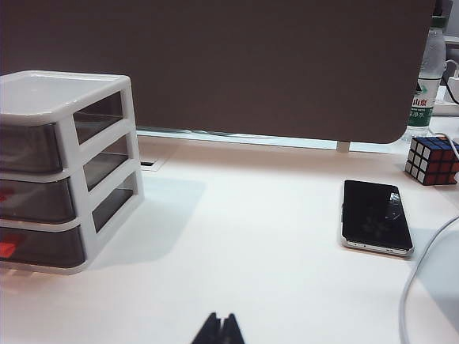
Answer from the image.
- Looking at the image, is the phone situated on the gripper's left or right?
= right
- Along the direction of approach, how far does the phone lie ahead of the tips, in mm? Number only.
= 306
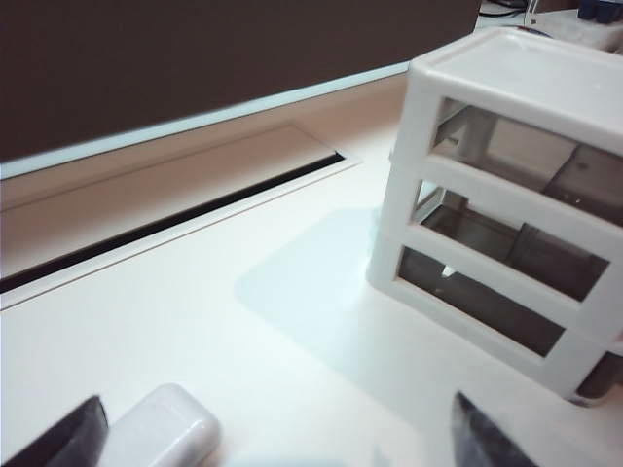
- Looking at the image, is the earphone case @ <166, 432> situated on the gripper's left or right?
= left
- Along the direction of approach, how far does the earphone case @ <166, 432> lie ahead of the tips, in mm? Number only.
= 72
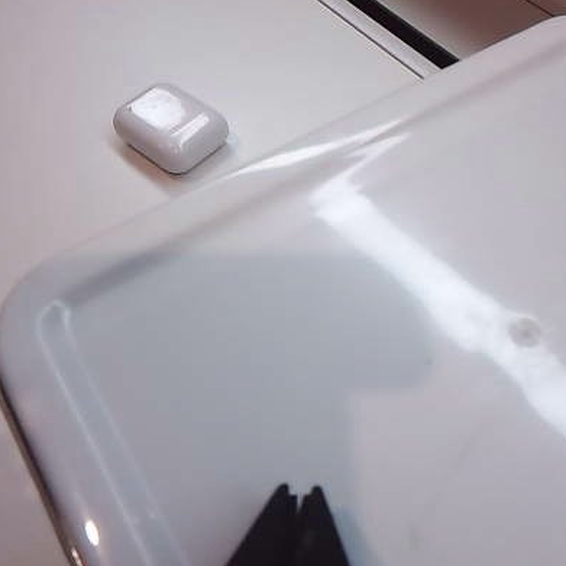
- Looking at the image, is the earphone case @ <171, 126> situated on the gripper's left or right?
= left
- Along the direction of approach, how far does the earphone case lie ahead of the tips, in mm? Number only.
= 268
